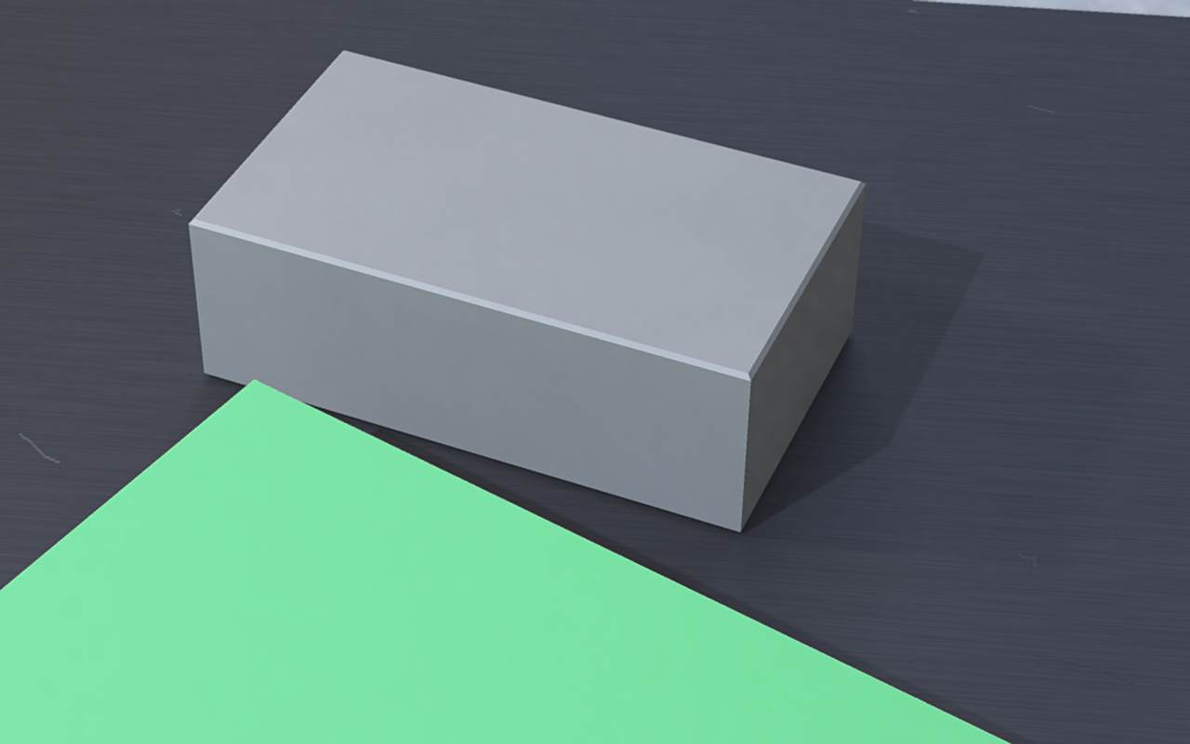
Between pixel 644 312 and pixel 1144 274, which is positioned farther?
pixel 1144 274

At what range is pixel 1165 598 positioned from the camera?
455 mm

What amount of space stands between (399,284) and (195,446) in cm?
4.7

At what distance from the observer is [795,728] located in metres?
0.395

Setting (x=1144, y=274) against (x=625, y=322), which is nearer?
(x=625, y=322)

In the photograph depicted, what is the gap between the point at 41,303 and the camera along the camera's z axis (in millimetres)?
511

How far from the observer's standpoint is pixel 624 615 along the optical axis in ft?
1.351

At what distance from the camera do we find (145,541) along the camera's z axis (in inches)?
16.63

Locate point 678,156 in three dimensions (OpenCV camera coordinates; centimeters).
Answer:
(1.5, -3.9, 48.9)

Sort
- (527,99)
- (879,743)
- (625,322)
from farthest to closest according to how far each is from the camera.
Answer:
(527,99) → (625,322) → (879,743)

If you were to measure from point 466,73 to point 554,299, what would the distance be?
0.419 feet

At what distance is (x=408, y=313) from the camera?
1.525ft

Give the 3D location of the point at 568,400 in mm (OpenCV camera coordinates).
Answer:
(-5, 5, 462)

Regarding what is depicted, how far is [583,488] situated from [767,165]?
6.8 centimetres

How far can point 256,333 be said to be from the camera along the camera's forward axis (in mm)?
483

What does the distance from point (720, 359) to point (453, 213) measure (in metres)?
0.060

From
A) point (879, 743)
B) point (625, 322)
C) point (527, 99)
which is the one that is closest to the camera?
point (879, 743)

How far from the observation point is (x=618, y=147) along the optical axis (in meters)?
0.491

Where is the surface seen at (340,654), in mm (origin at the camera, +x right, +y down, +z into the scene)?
(-38, 42, 405)

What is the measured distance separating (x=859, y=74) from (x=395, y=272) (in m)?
0.151

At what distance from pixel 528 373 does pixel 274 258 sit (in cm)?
4.9

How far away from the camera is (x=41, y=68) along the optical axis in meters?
0.571
